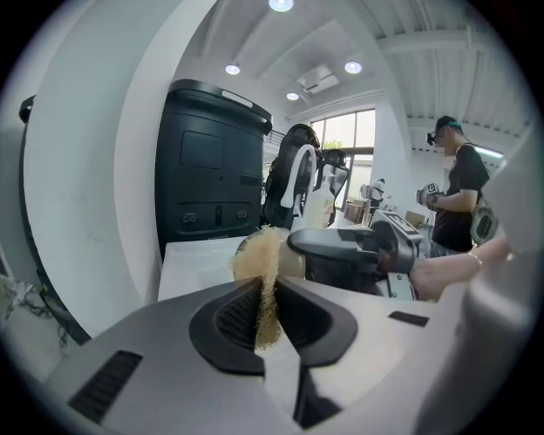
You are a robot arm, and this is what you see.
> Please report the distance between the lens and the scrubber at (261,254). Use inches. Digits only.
4.1
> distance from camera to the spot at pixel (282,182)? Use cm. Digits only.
82.7
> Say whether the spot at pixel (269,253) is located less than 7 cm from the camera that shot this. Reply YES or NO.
NO
